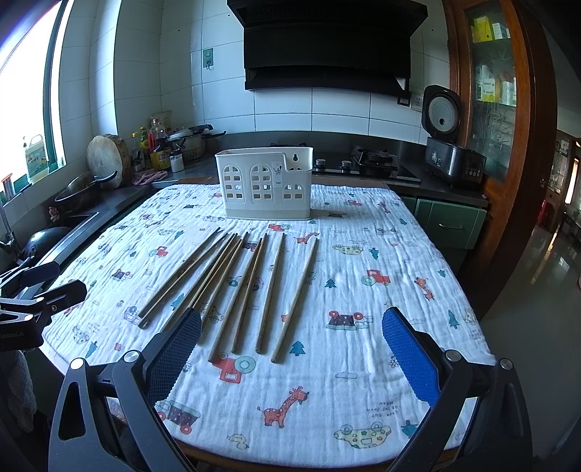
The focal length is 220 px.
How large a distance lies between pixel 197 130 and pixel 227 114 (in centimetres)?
22.5

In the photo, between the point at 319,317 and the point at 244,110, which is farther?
the point at 244,110

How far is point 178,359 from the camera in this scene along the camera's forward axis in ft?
0.255

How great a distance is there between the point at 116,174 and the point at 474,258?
1.776 metres

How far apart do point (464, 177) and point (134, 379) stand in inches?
44.79

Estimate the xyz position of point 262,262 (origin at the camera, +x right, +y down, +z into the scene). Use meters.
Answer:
(-0.042, 0.024, 0.345)

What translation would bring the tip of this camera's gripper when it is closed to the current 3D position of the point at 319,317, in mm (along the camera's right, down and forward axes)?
(35, 47, 129)

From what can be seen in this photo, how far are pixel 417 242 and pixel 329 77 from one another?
1025 millimetres

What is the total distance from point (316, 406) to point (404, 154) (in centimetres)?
134.0

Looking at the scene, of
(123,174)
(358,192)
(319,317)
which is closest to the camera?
(319,317)

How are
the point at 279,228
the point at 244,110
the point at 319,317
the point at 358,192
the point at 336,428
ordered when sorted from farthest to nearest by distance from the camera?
the point at 244,110, the point at 358,192, the point at 279,228, the point at 319,317, the point at 336,428

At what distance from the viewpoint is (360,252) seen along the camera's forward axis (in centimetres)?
36.1

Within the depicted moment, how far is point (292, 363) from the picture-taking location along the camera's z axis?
0.676 ft

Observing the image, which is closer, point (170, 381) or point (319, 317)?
point (170, 381)

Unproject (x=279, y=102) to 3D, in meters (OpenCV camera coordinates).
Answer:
(-0.055, -0.812, 1.071)

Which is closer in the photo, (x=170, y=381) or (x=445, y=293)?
(x=170, y=381)

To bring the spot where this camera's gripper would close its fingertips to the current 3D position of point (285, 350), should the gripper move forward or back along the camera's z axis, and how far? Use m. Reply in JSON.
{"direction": "forward", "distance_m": 0.090}

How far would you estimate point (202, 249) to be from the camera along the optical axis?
37.9 centimetres

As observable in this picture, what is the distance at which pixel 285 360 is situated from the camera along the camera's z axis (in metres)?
0.210

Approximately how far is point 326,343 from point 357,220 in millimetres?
310

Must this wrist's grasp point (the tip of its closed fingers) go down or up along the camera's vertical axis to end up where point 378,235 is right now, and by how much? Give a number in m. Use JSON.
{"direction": "up", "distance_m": 0.060}

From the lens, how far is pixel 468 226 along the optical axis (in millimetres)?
752

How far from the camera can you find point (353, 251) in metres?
0.365

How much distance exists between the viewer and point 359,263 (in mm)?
339

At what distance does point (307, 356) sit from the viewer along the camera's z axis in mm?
213

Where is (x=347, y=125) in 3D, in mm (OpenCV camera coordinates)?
(329, -689, 1103)

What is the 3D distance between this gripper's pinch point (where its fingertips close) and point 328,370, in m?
0.118
